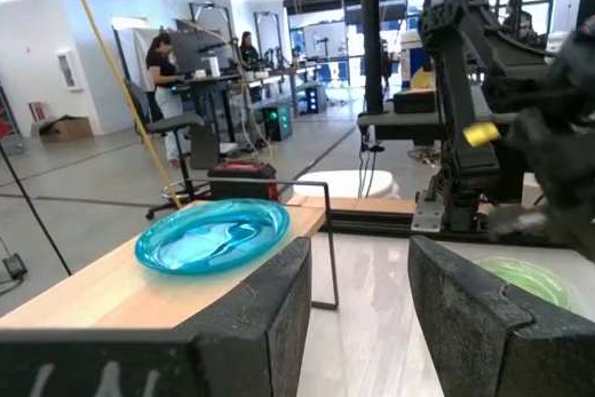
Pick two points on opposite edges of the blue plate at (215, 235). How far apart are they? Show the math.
Actual size ≈ 15.0 cm
Opposite edges: (136, 256), (289, 218)
Size in the image = √((289 − 136)² + (256 − 218)²) = 158 px
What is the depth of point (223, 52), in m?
3.81
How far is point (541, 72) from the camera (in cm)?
40.9
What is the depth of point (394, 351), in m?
0.42
